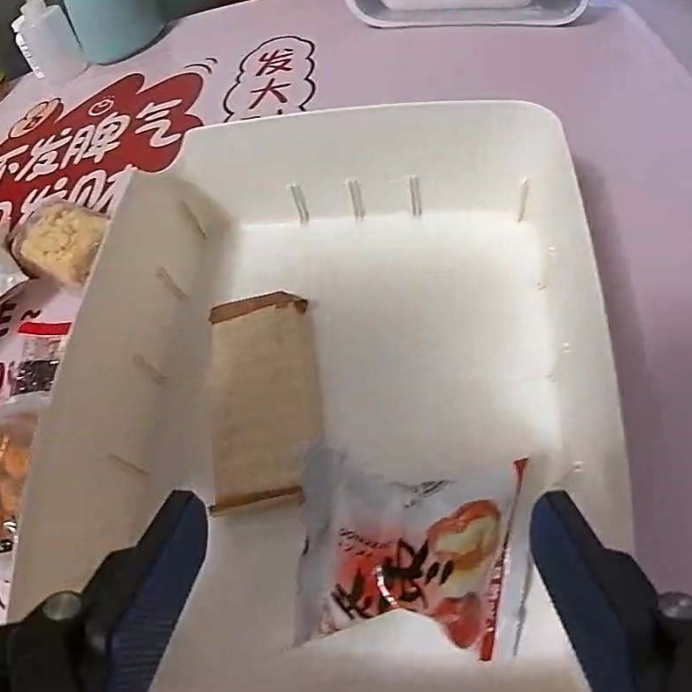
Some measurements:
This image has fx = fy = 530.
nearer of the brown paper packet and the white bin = the white bin
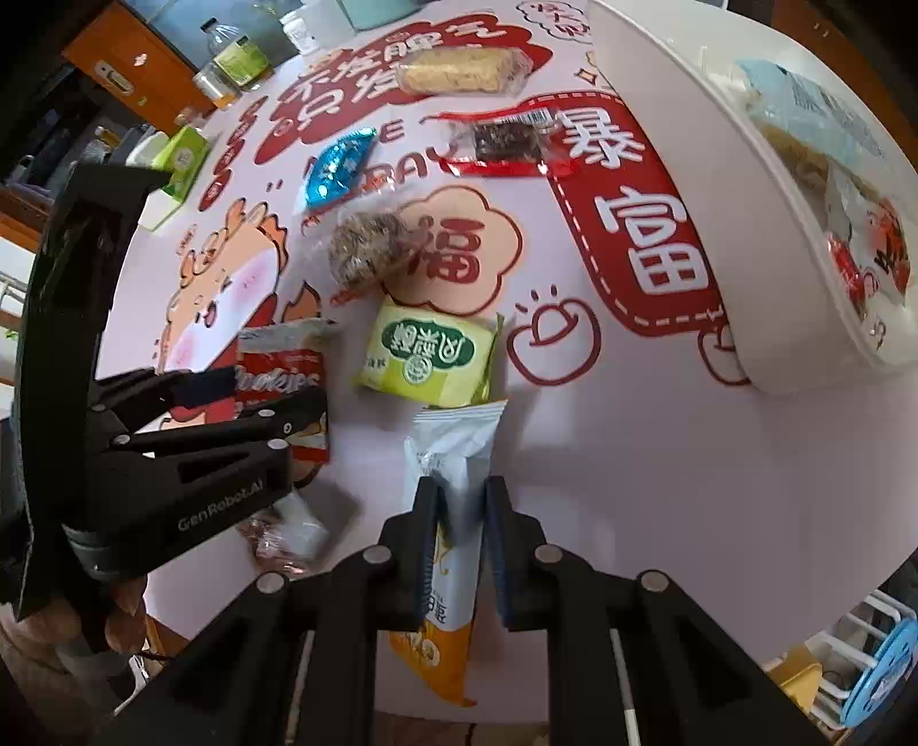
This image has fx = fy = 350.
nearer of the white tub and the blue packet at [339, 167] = the white tub
